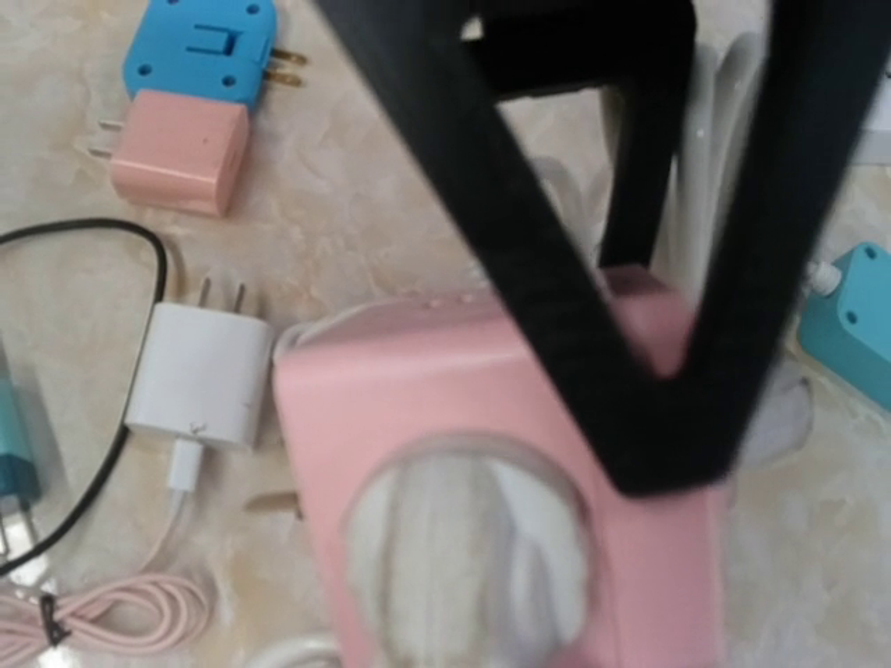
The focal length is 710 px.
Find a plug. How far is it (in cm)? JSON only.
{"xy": [199, 386], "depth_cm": 22.3}
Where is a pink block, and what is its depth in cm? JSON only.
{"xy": [407, 372], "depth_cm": 9.2}
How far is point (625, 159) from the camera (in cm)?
14.2
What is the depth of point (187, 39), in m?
0.276
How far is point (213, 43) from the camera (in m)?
0.278
